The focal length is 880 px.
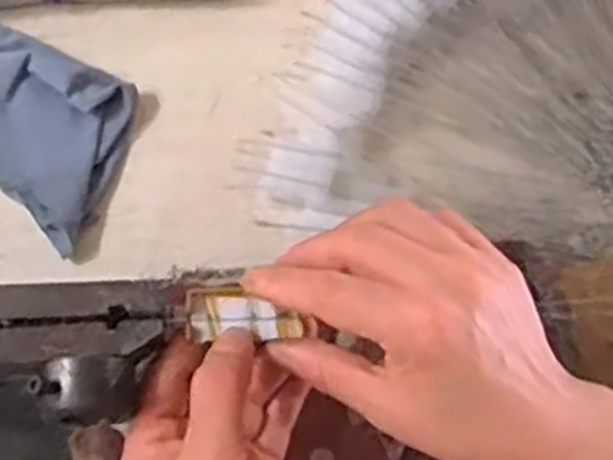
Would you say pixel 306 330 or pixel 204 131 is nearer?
pixel 306 330

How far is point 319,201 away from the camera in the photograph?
0.55m

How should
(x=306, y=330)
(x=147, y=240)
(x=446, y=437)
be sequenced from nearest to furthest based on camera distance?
(x=446, y=437) < (x=306, y=330) < (x=147, y=240)

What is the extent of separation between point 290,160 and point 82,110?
0.452ft

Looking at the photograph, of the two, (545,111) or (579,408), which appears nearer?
(579,408)

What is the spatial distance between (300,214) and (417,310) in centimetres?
22.5

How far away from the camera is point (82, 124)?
0.56 m

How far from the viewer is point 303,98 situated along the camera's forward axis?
0.57m

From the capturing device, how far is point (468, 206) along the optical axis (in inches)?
23.01

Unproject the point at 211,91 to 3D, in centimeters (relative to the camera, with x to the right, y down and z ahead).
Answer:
(-6.3, -9.2, 58.5)

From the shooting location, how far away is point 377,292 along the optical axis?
33.7cm

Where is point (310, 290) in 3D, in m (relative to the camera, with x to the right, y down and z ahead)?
(0.001, 0.024, 0.349)

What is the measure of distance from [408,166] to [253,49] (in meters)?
0.13

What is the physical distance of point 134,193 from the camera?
0.57 metres

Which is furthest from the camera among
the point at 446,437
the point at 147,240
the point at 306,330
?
the point at 147,240

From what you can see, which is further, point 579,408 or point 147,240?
point 147,240

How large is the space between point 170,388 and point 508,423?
136 mm

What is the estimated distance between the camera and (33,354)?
0.36 m

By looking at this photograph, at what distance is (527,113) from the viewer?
0.60 metres

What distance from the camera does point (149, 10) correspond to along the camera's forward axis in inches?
23.68

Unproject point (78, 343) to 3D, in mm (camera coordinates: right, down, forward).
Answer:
(-94, 47, 358)

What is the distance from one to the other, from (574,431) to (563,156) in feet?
0.94

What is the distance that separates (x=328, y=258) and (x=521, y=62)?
0.30 m
